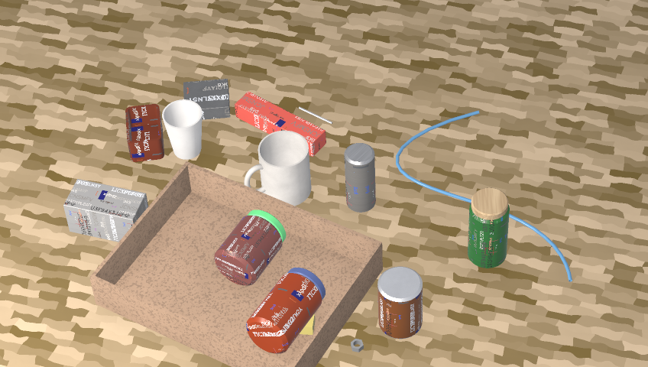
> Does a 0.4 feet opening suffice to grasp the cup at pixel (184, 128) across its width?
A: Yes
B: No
A: Yes
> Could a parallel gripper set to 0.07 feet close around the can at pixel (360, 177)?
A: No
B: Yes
A: No
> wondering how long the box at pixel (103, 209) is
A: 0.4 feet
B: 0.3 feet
A: 0.4 feet
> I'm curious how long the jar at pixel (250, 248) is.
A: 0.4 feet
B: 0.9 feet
A: 0.4 feet
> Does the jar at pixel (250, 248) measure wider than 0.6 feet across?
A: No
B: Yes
A: No
